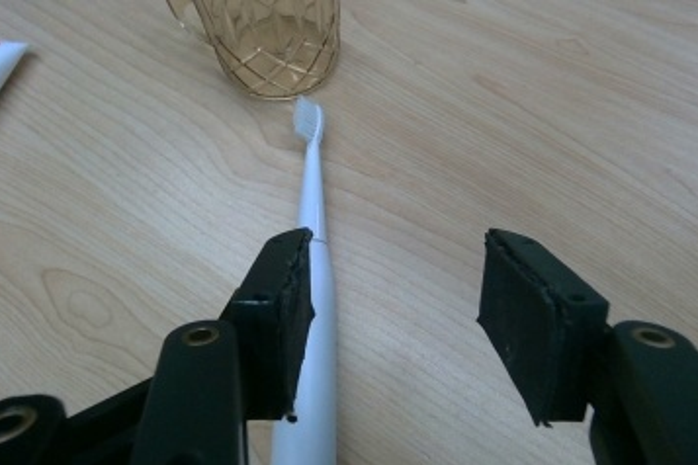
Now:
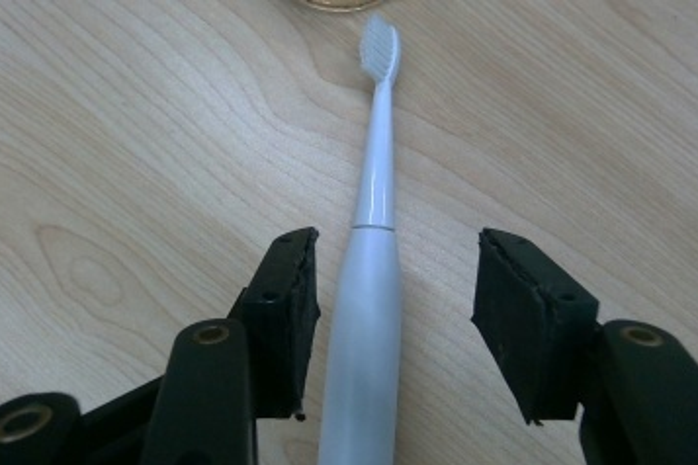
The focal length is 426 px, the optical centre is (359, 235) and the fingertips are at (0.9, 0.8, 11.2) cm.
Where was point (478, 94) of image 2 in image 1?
[386, 147]
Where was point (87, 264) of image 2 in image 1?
[82, 296]
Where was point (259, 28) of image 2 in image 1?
[221, 115]
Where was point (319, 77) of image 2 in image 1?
[268, 145]
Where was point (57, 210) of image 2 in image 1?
[60, 256]
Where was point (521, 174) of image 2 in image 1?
[424, 200]
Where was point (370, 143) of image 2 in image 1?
[304, 184]
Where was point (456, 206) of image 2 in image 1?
[376, 226]
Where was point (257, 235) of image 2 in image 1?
[222, 262]
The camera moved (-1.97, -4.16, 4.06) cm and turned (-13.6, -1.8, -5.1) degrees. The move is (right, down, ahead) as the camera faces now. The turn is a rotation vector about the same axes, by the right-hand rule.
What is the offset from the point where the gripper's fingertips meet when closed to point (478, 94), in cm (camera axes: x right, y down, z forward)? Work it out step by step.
Match in image 1: (386, 147)
Lens distortion: small
Without the rotation = (386, 147) rotated by (13.6, 1.8, 5.1) degrees = (415, 37)
Disparity in x = 415 − 478 = -63 px
Pixels from centre = 415 − 359 = 56 px
Depth = (focal length × move right − pixels from centre × move ahead) / disparity = (426 × (-1.97) − 56 × 4.06) / (-63) = (-839.22 − 227.36) / (-63) = -1066.58 / (-63) = 16.9 cm
Right of the camera = (x − centre x) × depth / focal length = (478 − 359) × 16.9 / 426 = 4.7 cm
Down from the camera = (y − centre y) × depth / focal length = (94 − 235) × 16.9 / 426 = -5.6 cm
Offset = (right, down, depth) − fingertips = (4.7, -5.6, 16.9) − (0.9, 0.8, 11.2) = (3.8, -6.4, 5.7) cm
Between the fingers? no
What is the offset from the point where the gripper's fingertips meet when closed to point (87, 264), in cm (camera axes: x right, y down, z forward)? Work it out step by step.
Match in image 1: (82, 296)
Lens distortion: small
Without the rotation = (82, 296) rotated by (13.6, 1.8, 5.1) degrees = (101, 170)
Disparity in y = 170 − 264 = -94 px
Pixels from centre = 170 − 235 = -65 px
Depth = (focal length × move down − pixels from centre × move ahead) / disparity = (426 × (-4.16) − (-65) × 4.06) / (-94) = (-1772.16 − (-263.9)) / (-94) = -1508.26 / (-94) = 16.0 cm
Right of the camera = (x − centre x) × depth / focal length = (87 − 359) × 16.0 / 426 = -10.2 cm
Down from the camera = (y − centre y) × depth / focal length = (264 − 235) × 16.0 / 426 = 1.1 cm
Offset = (right, down, depth) − fingertips = (-10.2, 1.1, 16.0) − (0.9, 0.8, 11.2) = (-11.1, 0.3, 4.8) cm
Between the fingers? no
